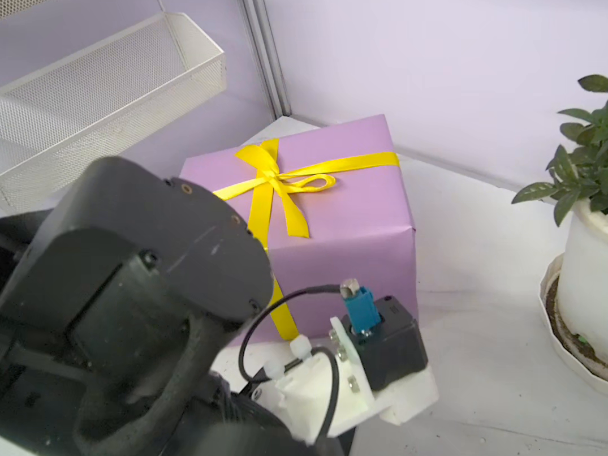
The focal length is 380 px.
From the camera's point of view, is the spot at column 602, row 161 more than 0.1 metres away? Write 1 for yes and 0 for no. 1
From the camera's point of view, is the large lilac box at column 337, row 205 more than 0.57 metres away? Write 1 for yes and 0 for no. 0
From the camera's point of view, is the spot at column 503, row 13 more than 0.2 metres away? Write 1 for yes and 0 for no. 1
